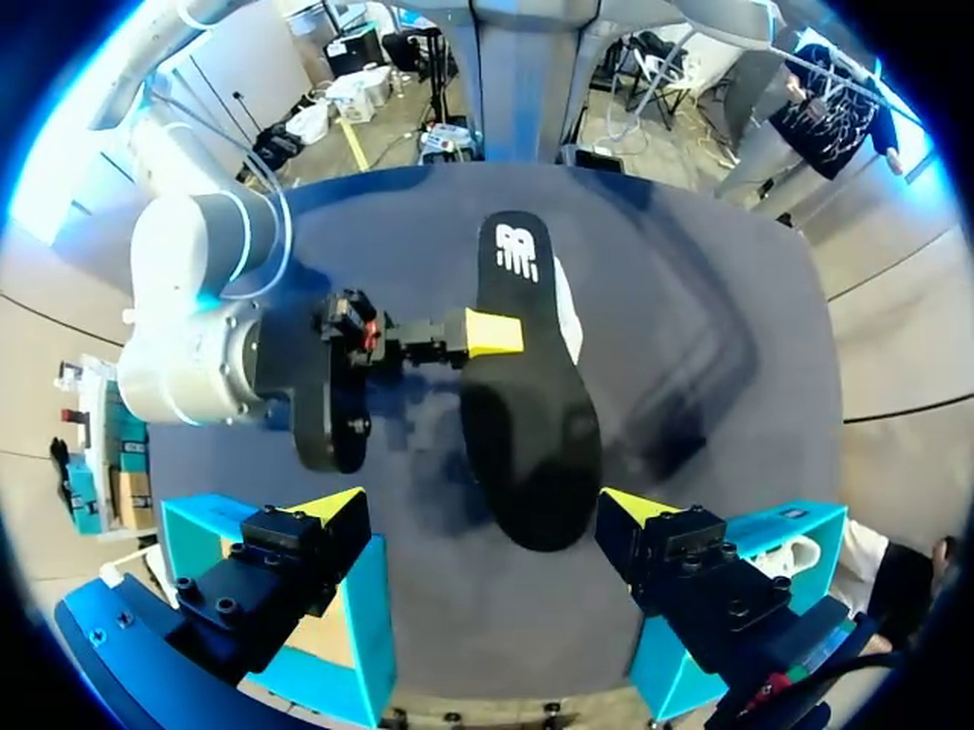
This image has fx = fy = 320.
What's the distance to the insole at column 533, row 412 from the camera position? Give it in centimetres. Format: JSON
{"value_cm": 20.0}
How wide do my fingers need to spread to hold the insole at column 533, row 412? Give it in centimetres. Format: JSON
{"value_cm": 7.8}
